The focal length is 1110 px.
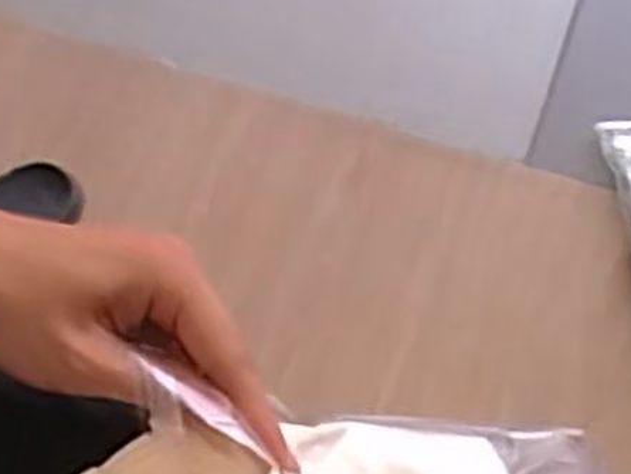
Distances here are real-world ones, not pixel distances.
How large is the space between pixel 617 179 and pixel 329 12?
15.62 inches

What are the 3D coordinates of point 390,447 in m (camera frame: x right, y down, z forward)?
(0.033, 0.090, 0.476)

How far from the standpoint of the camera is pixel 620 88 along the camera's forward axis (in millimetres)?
1229

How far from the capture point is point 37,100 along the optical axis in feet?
4.03

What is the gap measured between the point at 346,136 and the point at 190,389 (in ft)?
2.49

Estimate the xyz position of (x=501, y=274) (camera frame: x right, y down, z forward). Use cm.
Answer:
(18.4, 3.7, 108.5)

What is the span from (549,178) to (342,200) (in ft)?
0.71

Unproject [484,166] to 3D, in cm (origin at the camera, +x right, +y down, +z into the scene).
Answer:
(17.4, -7.2, 113.1)

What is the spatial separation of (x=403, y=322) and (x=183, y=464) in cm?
66.3

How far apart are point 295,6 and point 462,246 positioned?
380mm

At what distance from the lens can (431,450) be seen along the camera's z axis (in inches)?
19.67

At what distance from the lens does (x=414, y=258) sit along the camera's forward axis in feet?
3.58

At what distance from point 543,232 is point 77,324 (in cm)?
77.1

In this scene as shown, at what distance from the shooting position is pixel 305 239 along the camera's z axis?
1.12 meters

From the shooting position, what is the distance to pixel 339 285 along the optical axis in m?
1.09

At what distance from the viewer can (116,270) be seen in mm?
404

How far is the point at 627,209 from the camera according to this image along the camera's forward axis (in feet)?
3.62

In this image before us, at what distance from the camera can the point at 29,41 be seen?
4.129 ft
